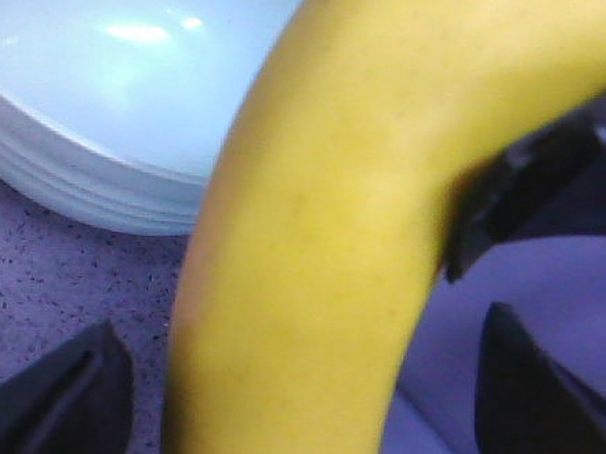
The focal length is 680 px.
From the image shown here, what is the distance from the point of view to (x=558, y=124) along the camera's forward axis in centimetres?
8.3

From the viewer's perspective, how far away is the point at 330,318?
9.1 centimetres

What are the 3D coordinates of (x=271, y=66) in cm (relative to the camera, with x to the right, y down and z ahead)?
(-0.4, -2.1, 9.0)

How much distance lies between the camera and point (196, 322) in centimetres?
9.7

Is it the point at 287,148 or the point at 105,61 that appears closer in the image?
the point at 287,148

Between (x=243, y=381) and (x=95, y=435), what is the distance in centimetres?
2.2

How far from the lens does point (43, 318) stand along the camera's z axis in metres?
0.275

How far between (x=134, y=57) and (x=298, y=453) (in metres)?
0.305

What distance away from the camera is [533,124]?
0.085 meters

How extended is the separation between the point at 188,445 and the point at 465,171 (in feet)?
0.187

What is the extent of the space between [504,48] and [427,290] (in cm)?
3.5

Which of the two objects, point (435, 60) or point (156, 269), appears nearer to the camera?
point (435, 60)

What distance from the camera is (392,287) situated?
3.58 inches

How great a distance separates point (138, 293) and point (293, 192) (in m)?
0.229

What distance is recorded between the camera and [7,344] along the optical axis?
10.37 inches

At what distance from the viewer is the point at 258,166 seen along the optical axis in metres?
0.089

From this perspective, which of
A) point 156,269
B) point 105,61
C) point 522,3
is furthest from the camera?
point 105,61

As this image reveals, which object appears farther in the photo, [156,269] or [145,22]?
[145,22]

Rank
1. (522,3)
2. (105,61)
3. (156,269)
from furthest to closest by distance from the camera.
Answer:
(105,61)
(156,269)
(522,3)

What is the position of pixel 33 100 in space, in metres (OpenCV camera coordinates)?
(-0.123, -0.058, 0.316)

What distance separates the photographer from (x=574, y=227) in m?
0.098

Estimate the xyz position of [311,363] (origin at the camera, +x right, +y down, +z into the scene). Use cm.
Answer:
(0.1, 1.9, 9.3)
